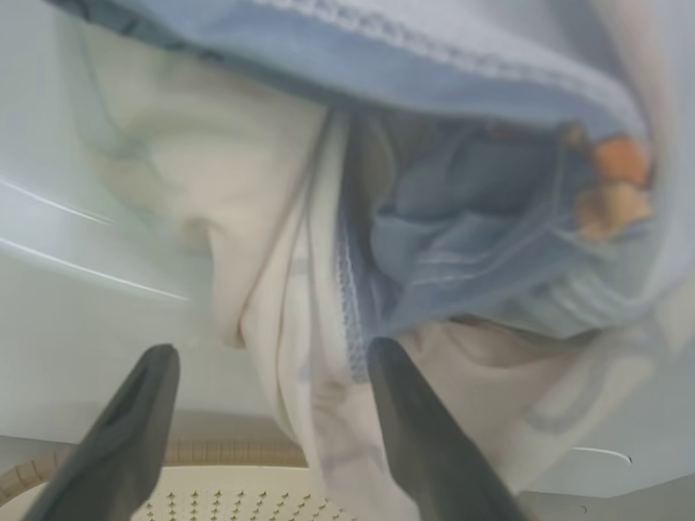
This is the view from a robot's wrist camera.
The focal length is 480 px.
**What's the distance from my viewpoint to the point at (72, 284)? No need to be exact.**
about 156 millimetres

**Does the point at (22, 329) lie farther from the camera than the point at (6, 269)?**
yes

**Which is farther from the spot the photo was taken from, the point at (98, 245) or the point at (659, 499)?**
the point at (659, 499)

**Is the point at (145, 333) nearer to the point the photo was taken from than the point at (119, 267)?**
no

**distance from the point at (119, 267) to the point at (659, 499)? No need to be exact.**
about 463 millimetres

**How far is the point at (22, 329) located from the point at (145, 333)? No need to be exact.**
about 50 millimetres

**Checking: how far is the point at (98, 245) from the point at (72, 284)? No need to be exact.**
about 19 millimetres

